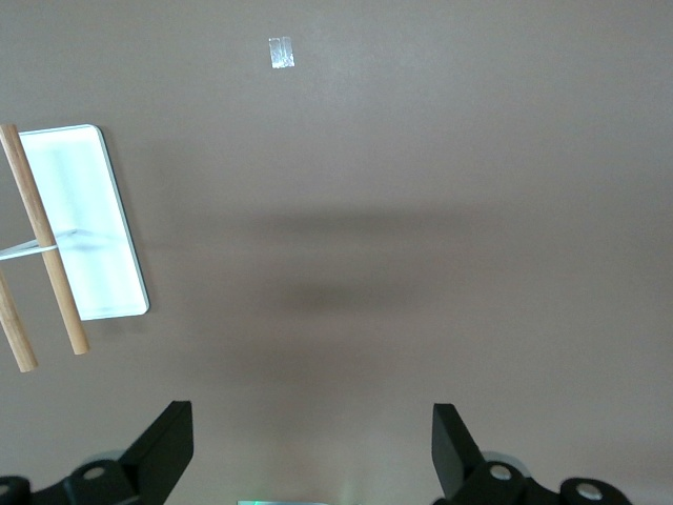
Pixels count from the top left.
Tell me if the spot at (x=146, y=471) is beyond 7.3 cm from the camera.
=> Yes
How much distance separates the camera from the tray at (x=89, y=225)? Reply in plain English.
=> Around 50.3 cm.
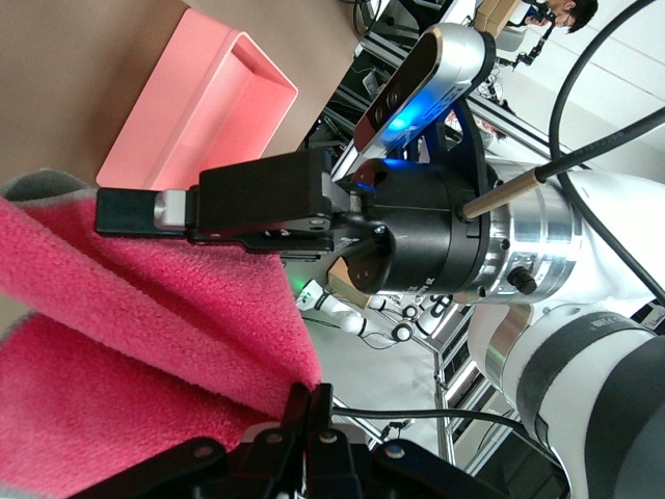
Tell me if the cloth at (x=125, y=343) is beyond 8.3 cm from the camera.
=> Yes
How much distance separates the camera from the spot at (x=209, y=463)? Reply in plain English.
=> Around 10.5 cm.
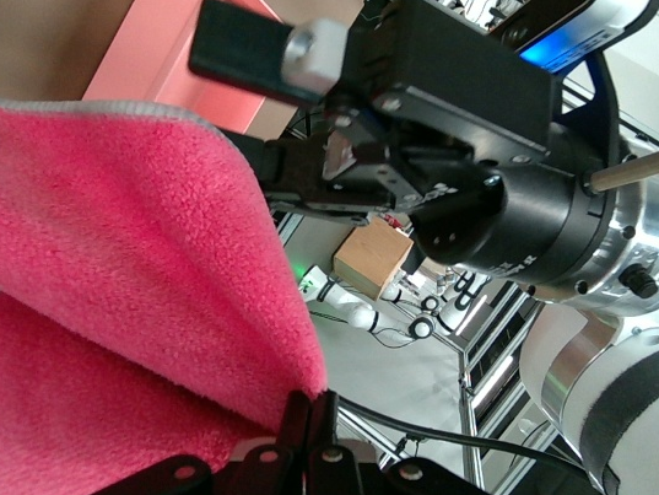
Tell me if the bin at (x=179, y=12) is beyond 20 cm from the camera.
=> Yes
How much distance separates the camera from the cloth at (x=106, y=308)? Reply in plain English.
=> Around 16.1 cm.
